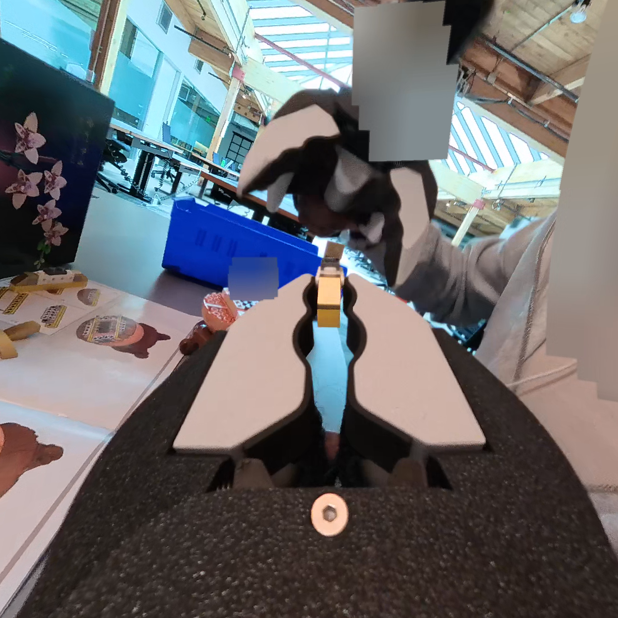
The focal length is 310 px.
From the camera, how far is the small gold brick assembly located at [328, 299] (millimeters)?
approx. 114 mm

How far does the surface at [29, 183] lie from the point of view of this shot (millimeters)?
approx. 285 mm

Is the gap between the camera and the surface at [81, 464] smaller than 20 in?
yep

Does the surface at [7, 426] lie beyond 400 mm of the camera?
nope

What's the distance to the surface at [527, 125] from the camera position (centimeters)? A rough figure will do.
approx. 378 cm

